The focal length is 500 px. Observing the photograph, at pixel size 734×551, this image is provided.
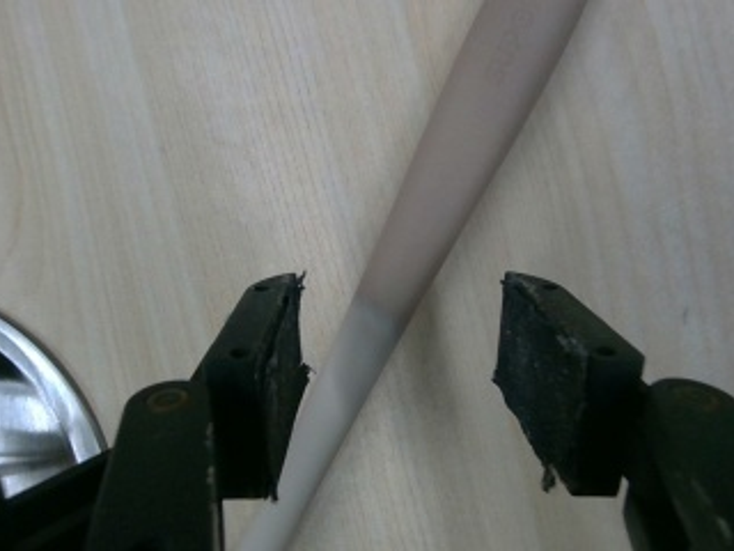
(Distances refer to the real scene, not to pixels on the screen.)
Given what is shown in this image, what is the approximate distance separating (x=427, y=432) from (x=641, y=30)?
0.127m

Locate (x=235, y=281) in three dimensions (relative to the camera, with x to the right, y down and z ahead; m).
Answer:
(-0.040, 0.002, 0.151)

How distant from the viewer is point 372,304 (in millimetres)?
138

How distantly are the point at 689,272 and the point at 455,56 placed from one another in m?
0.088

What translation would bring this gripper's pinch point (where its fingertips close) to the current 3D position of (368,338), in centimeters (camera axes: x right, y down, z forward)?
(-0.8, 1.0, 2.6)

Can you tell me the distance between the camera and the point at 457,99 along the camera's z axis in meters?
0.119

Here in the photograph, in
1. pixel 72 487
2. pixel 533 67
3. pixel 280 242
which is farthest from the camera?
pixel 280 242

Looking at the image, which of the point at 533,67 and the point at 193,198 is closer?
the point at 533,67

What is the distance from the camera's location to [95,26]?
0.155 meters

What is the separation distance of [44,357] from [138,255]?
48 mm

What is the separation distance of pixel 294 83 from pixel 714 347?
5.49 inches

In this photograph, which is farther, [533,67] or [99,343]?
[99,343]

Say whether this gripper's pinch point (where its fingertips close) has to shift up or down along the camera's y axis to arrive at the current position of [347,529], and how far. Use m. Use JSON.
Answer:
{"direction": "down", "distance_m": 0.070}

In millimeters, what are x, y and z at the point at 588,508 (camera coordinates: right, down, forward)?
(63, 66, 141)

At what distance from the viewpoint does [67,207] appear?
0.158 meters

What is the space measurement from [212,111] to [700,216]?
5.62 inches

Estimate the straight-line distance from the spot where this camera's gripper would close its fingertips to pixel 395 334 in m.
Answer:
0.031

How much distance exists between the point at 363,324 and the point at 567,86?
0.088m

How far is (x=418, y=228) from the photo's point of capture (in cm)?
12.4

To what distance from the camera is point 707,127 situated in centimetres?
13.4

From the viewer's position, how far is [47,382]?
16.2 cm

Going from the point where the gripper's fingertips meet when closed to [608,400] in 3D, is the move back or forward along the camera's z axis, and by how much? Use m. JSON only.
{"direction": "back", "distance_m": 0.043}

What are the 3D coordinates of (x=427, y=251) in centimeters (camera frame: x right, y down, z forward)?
(1.6, -0.6, 12.9)

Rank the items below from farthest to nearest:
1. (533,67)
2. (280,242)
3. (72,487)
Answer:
(280,242)
(533,67)
(72,487)

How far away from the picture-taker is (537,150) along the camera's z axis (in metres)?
0.141

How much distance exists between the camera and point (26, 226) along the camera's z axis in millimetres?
160

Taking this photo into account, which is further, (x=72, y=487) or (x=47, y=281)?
(x=47, y=281)
